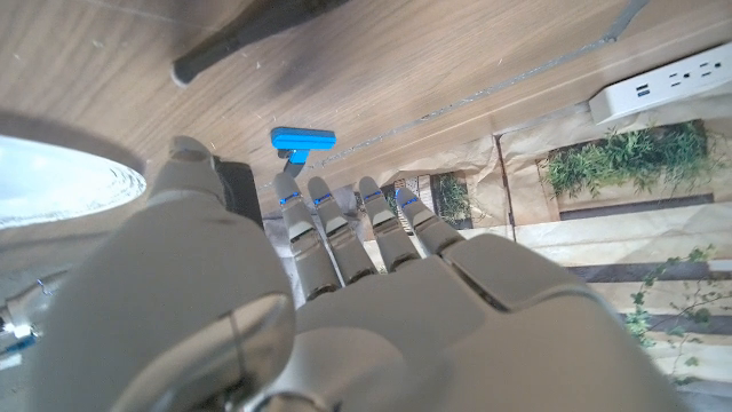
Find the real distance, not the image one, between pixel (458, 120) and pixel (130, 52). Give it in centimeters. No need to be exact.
My estimate is 37 centimeters.
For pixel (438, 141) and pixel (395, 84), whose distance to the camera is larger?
Pixel (438, 141).
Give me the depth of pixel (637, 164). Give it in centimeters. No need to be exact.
It's about 44 centimeters away.
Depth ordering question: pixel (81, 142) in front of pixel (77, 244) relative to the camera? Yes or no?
Yes.
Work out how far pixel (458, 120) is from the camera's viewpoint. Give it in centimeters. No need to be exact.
Maybe 38 centimeters.
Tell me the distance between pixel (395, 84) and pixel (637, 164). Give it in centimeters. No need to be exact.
Close to 49 centimeters.
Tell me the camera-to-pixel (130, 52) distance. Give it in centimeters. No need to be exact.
Maybe 13 centimeters.
